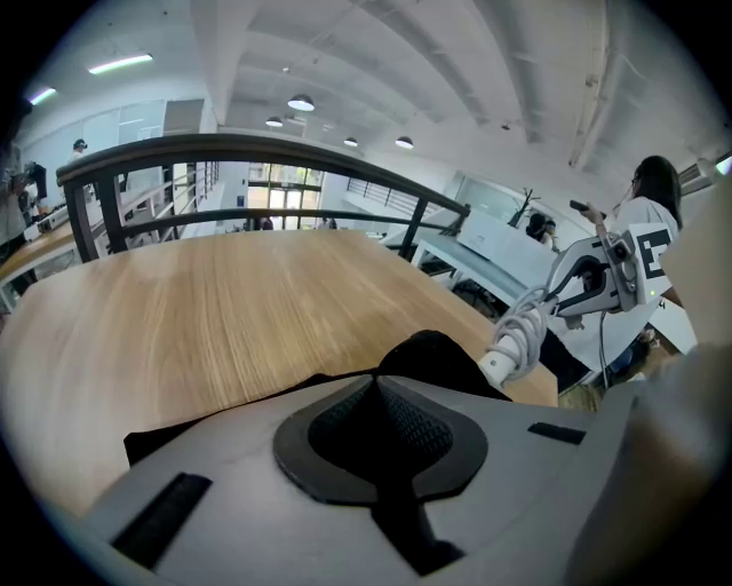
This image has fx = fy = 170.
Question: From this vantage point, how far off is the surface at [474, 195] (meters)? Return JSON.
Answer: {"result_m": 4.467}

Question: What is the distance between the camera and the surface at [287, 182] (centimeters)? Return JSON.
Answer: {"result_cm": 517.1}

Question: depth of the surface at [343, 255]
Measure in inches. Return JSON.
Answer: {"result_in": 17.4}

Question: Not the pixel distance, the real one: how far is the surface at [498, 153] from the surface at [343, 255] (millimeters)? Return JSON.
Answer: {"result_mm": 5418}

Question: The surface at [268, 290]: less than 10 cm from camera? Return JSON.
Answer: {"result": false}

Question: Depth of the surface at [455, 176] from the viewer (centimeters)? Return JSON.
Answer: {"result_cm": 432.1}

